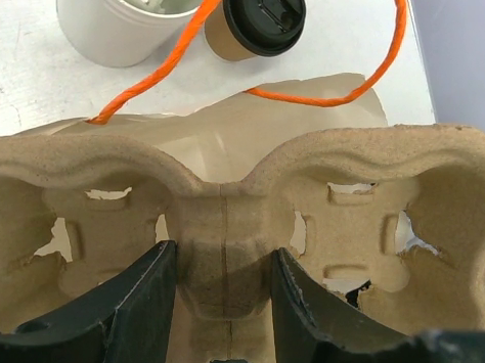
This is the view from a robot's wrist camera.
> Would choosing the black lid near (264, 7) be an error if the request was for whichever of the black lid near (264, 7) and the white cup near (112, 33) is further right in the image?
No
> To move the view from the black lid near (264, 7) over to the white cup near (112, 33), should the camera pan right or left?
Left
